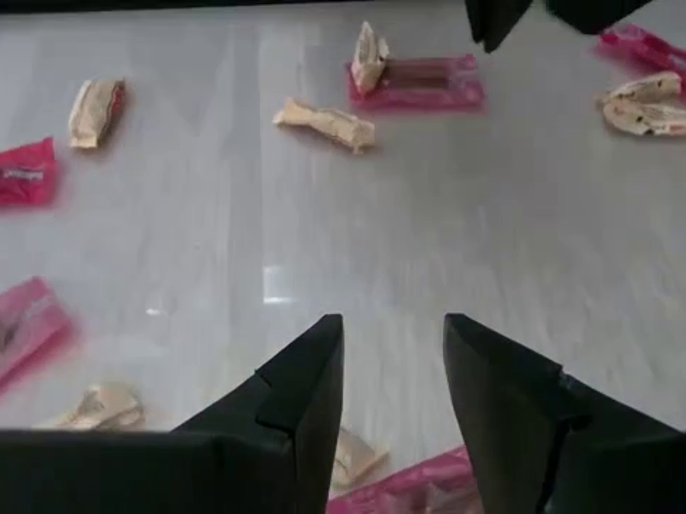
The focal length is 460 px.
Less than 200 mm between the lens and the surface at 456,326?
Yes
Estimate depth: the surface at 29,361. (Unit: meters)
It's about 0.257 m away.
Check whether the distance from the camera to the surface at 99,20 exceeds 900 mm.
No
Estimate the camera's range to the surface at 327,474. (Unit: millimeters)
85 mm or so.
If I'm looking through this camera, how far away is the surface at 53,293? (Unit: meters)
0.280 m, roughly.
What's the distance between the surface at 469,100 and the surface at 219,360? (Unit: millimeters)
It comes to 279 mm.
